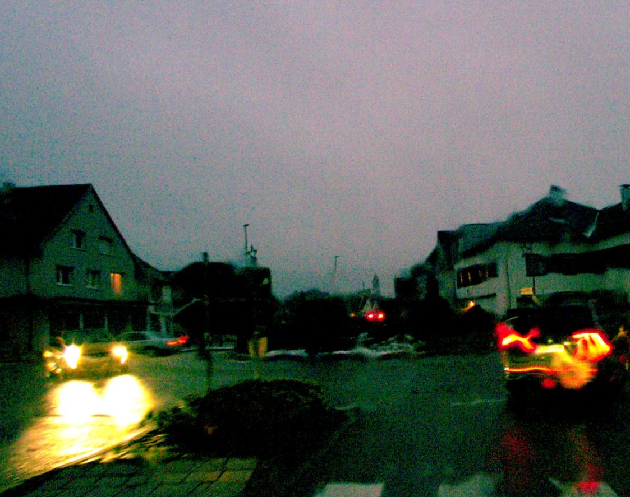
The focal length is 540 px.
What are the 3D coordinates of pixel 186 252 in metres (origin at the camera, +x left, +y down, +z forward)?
(1.46, 0.08, 7.58)

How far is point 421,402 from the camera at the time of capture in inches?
338

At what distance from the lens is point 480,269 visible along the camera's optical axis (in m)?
45.8

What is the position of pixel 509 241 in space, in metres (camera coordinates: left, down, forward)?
(-14.90, -0.79, 39.87)

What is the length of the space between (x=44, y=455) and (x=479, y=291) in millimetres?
42495

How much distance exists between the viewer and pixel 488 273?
45039 millimetres

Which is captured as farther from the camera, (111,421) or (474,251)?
(474,251)

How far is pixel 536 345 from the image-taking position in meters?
7.95

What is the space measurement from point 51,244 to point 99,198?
629 cm

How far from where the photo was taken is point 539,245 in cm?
4001

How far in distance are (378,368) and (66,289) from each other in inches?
1388

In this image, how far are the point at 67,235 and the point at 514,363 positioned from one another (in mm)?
42606

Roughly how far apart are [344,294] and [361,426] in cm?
1359

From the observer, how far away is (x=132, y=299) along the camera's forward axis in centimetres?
5213

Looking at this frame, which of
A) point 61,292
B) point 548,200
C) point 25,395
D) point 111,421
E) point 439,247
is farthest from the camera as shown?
point 439,247

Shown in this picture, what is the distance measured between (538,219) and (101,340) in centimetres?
3541

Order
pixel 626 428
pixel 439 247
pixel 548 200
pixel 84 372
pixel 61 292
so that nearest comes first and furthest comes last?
pixel 626 428 < pixel 84 372 < pixel 61 292 < pixel 548 200 < pixel 439 247

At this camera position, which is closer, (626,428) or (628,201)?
(626,428)

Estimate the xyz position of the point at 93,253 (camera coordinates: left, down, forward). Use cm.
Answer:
(1560, 61, 4789)

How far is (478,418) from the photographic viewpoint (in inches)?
285

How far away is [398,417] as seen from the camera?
24.9 feet

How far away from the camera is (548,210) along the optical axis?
148ft

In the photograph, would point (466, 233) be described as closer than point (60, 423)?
No
